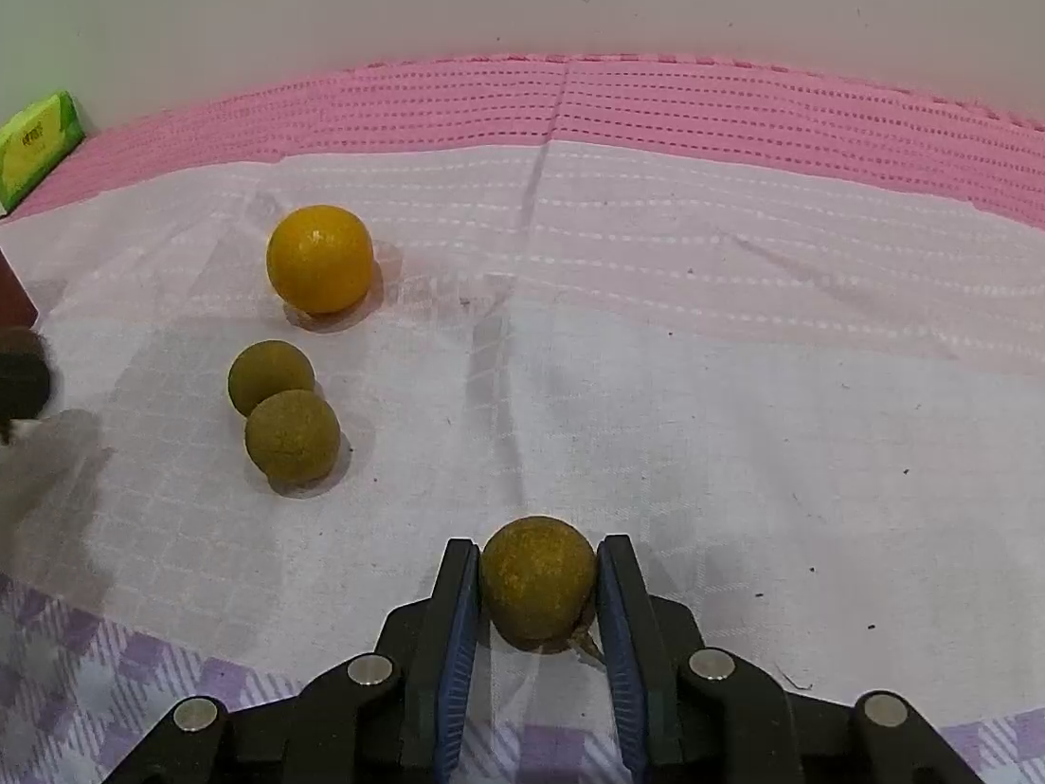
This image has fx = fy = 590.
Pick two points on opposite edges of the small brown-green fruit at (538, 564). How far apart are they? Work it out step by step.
Real span ≈ 2.6 cm
Opposite edges: (538, 516), (538, 644)
Apparent span = 644 - 516 = 128 px
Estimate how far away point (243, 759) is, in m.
0.061
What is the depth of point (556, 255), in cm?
20.1
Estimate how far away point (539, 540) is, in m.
0.110
